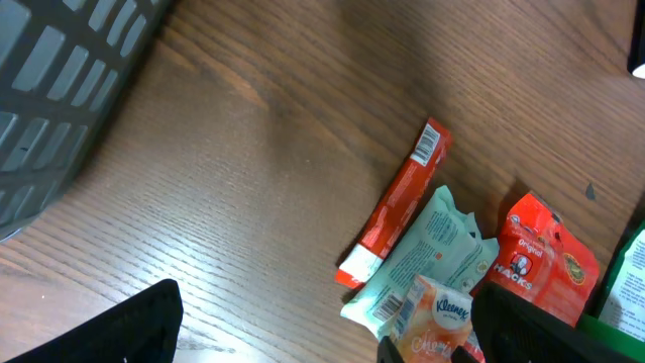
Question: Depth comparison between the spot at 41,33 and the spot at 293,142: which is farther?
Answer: spot at 293,142

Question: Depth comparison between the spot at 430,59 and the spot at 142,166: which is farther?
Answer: spot at 430,59

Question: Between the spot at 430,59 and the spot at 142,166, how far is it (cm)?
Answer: 24.6

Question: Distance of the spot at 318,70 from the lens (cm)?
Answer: 26.2

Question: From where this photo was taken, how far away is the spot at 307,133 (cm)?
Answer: 26.2

